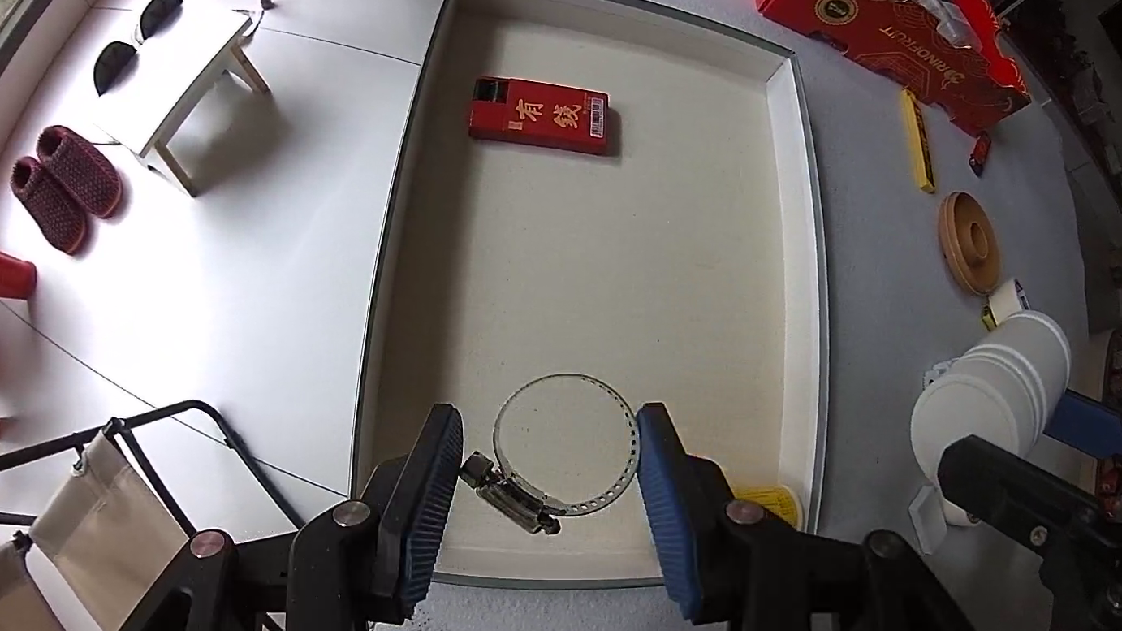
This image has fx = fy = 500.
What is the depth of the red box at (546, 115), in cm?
24.6
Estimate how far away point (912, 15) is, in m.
0.25
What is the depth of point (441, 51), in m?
0.23
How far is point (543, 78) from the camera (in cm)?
24.9
